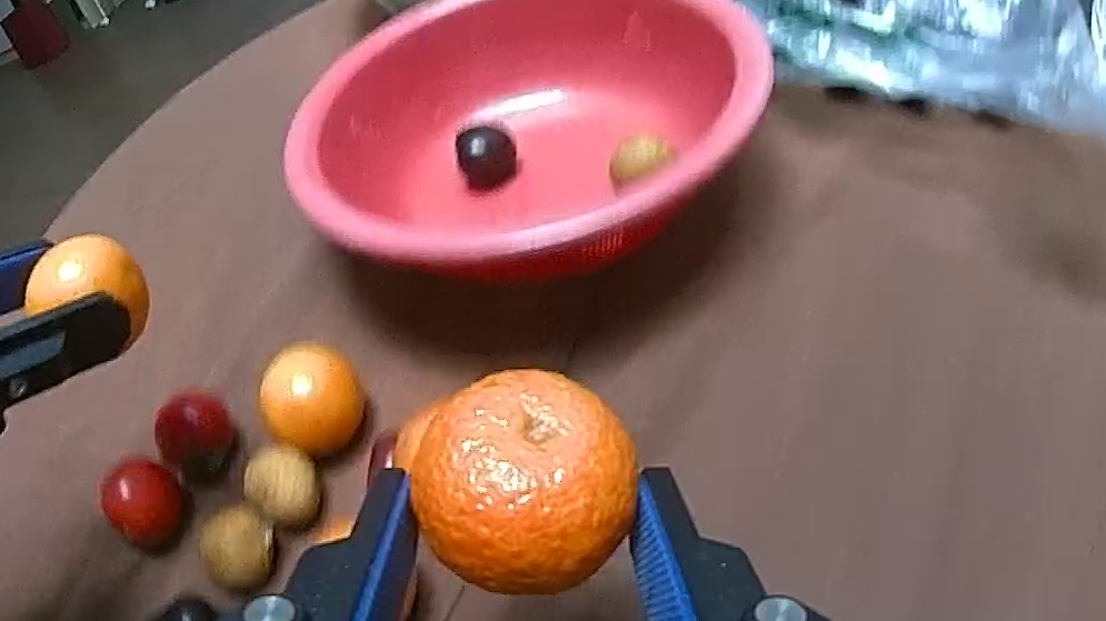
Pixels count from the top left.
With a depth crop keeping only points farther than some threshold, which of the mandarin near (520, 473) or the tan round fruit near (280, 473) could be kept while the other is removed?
The tan round fruit
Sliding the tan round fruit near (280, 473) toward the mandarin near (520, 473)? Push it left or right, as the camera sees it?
Right
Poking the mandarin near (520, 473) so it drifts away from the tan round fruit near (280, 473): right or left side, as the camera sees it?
Left
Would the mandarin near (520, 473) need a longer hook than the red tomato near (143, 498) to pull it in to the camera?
No
